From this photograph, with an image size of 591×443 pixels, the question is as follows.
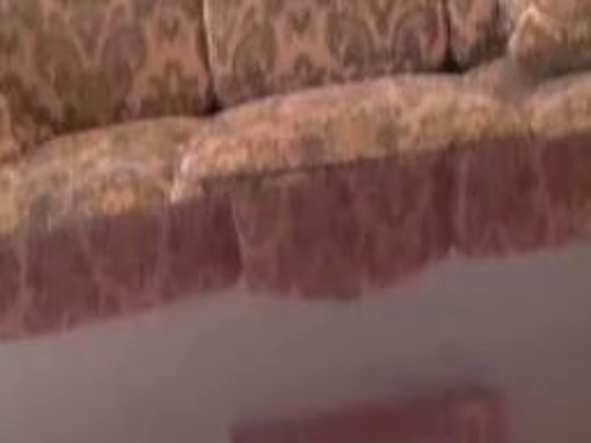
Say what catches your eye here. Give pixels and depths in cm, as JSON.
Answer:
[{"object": "bare table", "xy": [504, 326], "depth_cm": 45.4}]

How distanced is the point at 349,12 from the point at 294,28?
0.403ft

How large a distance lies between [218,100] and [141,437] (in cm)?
133.7

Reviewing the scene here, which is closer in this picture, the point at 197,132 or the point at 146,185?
the point at 146,185

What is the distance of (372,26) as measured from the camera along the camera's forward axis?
5.515 feet

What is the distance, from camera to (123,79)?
1703mm

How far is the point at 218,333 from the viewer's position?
504 millimetres

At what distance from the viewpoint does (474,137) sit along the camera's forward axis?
3.693 feet

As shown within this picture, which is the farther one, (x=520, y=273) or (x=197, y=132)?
(x=197, y=132)

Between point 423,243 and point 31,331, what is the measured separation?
1.005 ft

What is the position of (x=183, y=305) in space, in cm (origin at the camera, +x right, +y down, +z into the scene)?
(-8.3, 4.8, 55.6)

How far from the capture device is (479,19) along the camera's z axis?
5.484 ft

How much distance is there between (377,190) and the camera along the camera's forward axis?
2.408 ft

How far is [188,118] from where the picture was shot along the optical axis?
1.676 m

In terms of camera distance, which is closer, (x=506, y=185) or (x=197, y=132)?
(x=506, y=185)

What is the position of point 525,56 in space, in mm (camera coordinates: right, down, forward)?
(395, -209, 1330)

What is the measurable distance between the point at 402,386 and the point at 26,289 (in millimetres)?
374

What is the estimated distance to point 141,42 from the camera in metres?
1.707
